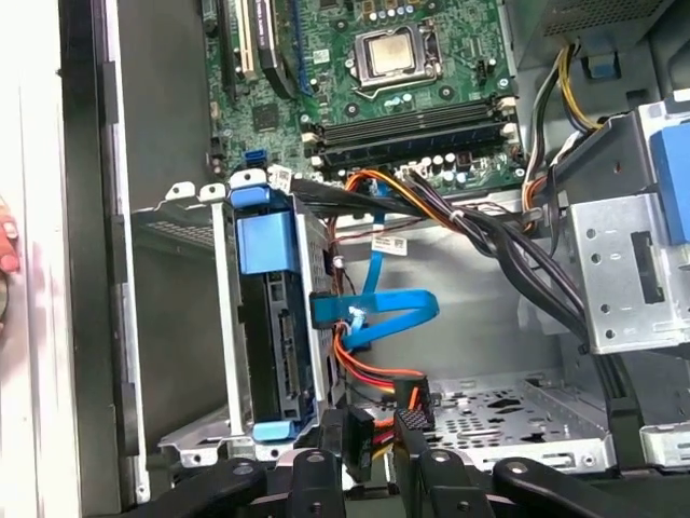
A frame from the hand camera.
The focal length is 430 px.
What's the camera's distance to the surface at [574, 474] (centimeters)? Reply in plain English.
From the lens, the surface at [574, 474] is about 15.8 cm away.
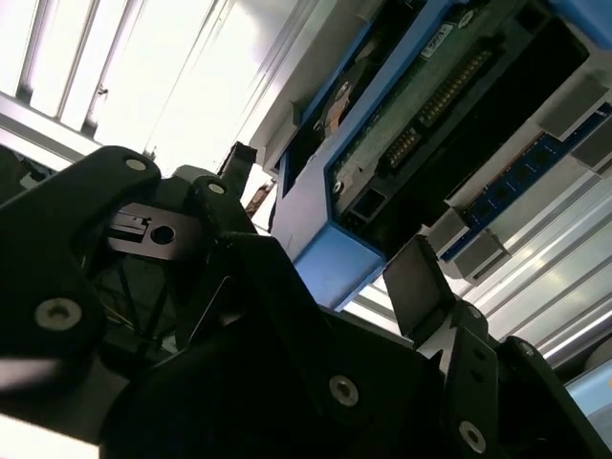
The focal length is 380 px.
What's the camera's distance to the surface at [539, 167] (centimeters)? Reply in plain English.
From the lens, the surface at [539, 167] is about 23.7 cm away.
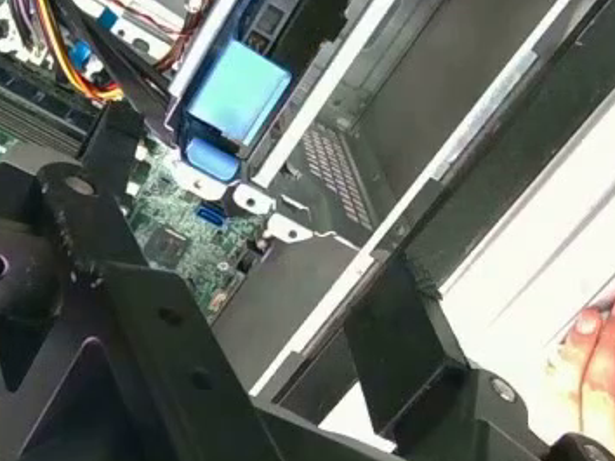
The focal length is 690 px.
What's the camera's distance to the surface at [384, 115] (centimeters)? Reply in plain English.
From the lens, the surface at [384, 115] is about 34.4 cm away.
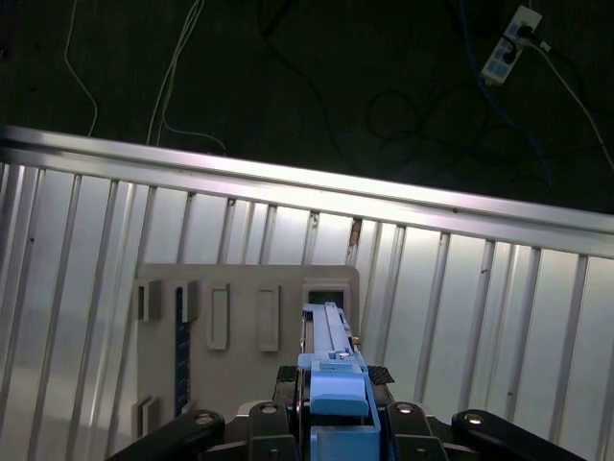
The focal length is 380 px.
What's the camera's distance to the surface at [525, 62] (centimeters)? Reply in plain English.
From the lens, the surface at [525, 62] is about 113.8 cm away.
